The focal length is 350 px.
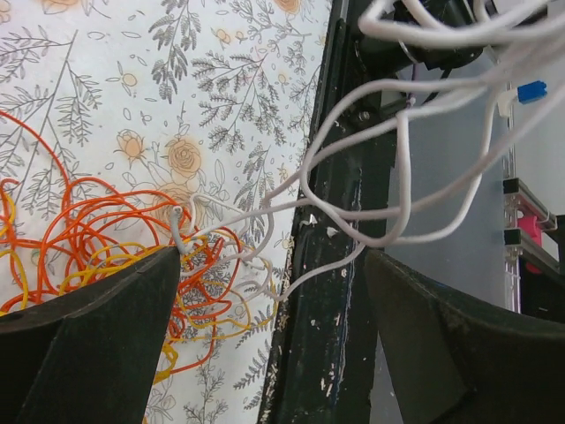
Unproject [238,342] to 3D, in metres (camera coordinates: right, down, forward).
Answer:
(-0.029, 0.098, 0.268)

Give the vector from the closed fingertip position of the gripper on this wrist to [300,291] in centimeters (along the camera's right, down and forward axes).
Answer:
(2.4, 5.2, 17.0)

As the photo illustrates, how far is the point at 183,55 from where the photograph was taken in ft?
0.89

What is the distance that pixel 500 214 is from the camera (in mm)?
663

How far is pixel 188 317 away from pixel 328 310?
15.0cm

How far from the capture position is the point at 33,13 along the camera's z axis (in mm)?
209

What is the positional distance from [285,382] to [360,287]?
4.99 inches

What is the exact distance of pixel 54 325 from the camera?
0.07 m

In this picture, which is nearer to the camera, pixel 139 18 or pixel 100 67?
pixel 100 67

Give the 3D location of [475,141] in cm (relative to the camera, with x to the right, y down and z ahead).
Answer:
(36.1, -13.3, 62.0)

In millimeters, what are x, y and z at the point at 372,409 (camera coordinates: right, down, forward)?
(101, 201, 356)

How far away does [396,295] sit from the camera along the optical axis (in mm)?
112

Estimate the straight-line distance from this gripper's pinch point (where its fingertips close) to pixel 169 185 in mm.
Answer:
131

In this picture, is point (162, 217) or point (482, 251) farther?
point (482, 251)

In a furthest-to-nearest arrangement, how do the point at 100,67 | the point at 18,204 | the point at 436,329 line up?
1. the point at 100,67
2. the point at 18,204
3. the point at 436,329

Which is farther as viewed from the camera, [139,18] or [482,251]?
[482,251]

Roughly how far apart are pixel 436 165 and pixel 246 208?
0.35 meters

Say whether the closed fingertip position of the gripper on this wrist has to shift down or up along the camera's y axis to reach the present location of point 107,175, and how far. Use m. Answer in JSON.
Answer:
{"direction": "up", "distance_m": 0.044}

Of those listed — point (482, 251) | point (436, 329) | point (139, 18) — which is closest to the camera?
point (436, 329)

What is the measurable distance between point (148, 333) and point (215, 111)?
0.21 metres

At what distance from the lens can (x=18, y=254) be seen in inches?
7.43

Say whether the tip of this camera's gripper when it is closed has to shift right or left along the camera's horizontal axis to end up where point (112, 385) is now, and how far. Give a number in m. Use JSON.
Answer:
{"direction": "left", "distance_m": 0.041}

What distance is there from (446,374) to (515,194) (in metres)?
0.75

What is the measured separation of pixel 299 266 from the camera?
12.72 inches

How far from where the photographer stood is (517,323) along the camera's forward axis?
2.82 inches

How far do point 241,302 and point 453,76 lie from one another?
0.52 m

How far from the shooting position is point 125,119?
0.24 metres
